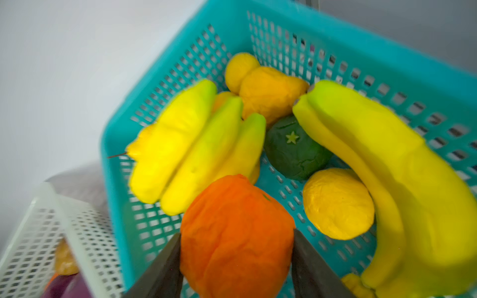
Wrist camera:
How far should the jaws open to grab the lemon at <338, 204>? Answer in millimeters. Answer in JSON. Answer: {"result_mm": 52}
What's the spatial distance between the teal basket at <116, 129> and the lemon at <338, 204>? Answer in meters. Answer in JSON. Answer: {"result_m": 0.273}
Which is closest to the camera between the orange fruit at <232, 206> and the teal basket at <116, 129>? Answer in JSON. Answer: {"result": "orange fruit"}
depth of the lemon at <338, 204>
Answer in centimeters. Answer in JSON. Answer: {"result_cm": 13.6}
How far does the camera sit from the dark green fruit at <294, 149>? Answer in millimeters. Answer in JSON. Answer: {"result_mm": 156}
